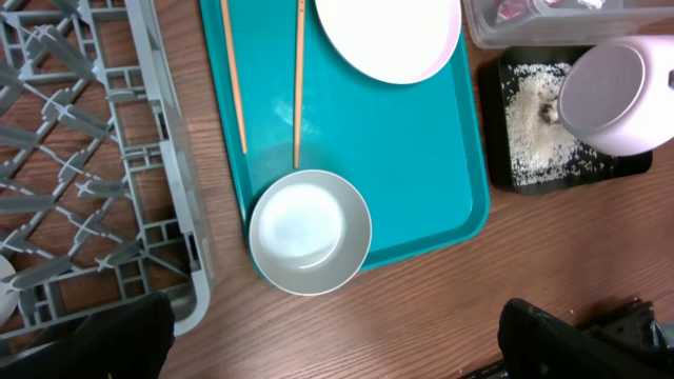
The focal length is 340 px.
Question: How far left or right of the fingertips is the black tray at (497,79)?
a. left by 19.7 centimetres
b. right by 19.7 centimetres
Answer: b. right by 19.7 centimetres

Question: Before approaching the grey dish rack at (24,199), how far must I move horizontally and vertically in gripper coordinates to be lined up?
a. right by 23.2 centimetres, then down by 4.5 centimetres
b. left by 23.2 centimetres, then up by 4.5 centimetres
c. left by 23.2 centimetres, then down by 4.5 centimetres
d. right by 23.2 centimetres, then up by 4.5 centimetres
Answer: c. left by 23.2 centimetres, then down by 4.5 centimetres

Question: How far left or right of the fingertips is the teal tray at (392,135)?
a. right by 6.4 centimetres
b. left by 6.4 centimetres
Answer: a. right by 6.4 centimetres

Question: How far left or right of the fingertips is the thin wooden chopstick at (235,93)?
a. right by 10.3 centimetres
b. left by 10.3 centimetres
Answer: b. left by 10.3 centimetres

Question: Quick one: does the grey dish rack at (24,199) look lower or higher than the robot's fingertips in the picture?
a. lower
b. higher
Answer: b. higher

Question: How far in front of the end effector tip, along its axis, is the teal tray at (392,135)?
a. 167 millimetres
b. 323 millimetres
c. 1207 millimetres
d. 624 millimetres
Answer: b. 323 millimetres

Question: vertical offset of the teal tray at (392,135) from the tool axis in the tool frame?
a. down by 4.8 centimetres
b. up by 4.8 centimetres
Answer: a. down by 4.8 centimetres

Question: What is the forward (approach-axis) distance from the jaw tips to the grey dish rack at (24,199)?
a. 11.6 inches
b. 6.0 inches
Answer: b. 6.0 inches

